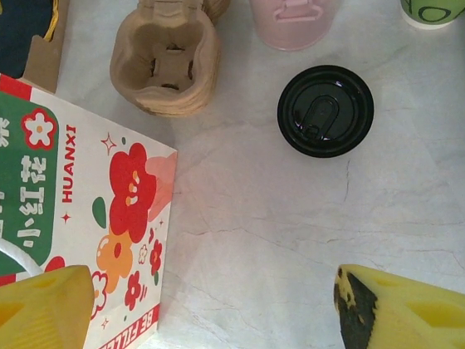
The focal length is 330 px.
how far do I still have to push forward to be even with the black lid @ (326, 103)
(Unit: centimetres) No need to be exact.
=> Roughly 26 cm
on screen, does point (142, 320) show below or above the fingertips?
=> Below
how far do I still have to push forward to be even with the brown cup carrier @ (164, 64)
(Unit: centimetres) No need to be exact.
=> Roughly 31 cm
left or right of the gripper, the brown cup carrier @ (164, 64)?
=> Left
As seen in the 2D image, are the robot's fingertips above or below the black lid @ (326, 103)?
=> Below
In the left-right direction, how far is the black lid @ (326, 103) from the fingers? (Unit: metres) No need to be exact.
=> 0.12 m to the right
